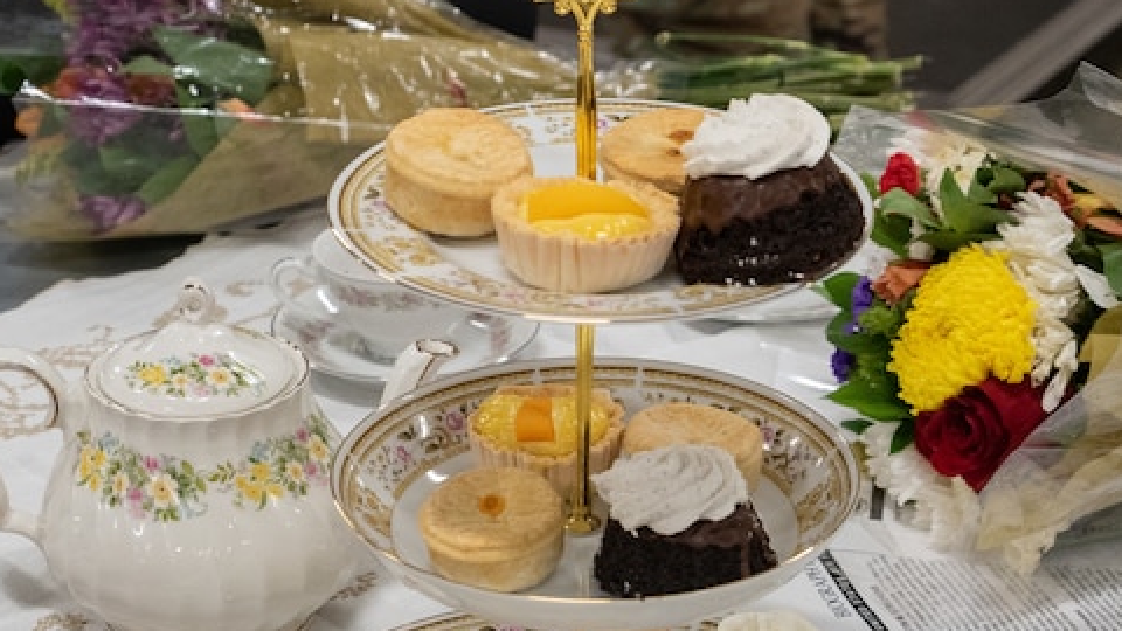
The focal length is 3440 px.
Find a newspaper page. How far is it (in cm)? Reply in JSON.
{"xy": [1071, 608], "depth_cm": 154.7}
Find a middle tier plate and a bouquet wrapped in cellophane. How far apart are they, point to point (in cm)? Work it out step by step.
Middle tier plate: at (569, 590), depth ≈ 135.5 cm
Bouquet wrapped in cellophane: at (258, 45), depth ≈ 188.2 cm
Difference across the image ≈ 31.2 cm
Depth difference = 188.2 − 135.5 = 52.7 cm
Total distance = √(difference across the image² + depth difference²) = √(31.2² + 52.7²) = 61.2 cm
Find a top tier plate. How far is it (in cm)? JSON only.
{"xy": [482, 255], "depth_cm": 134.5}
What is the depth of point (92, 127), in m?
1.86
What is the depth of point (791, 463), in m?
1.40
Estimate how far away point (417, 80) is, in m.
1.89
